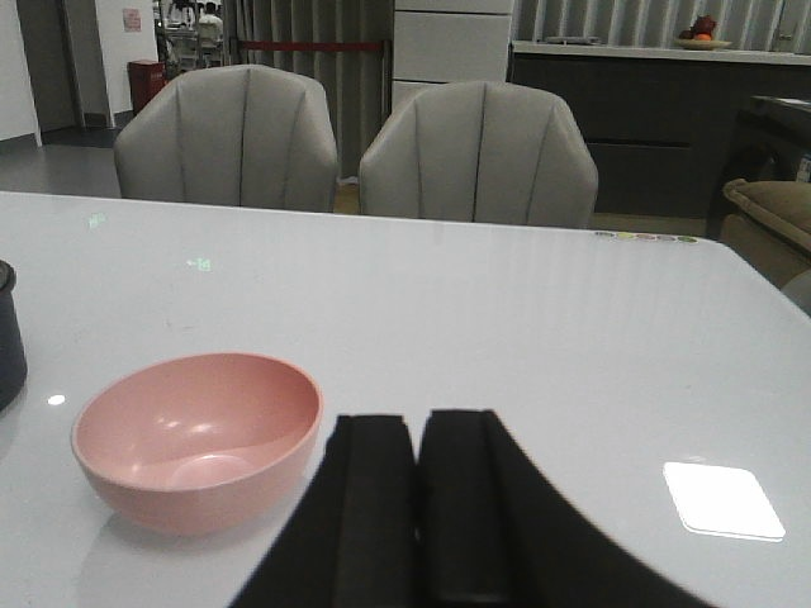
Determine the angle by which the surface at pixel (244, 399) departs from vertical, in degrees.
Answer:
33°
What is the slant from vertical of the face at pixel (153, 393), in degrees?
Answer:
45°
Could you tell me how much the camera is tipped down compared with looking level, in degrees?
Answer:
24°
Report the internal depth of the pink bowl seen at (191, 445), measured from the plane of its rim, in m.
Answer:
0.05 metres
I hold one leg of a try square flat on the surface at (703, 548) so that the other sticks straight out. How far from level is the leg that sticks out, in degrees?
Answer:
90°
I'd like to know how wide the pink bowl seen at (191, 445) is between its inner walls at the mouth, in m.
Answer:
0.13 metres
